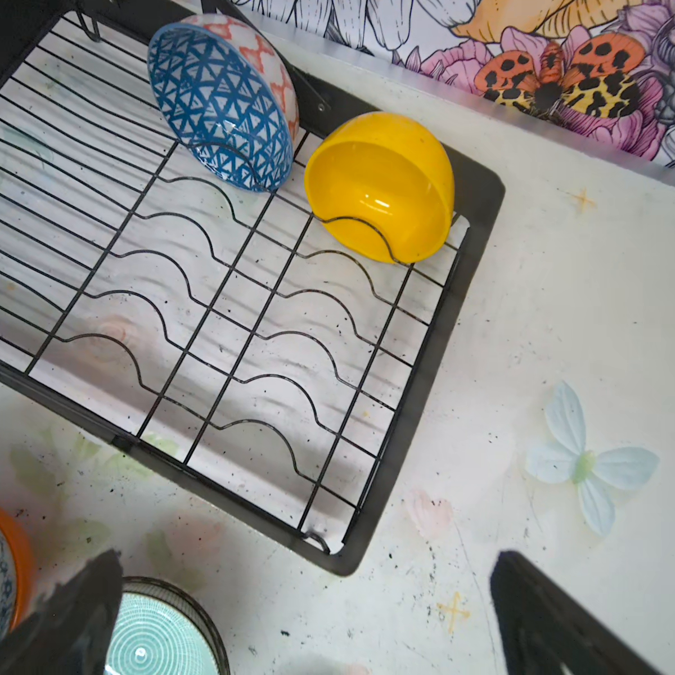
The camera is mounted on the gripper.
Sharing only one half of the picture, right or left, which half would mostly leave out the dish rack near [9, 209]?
right
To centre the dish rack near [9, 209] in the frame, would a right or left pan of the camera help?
left
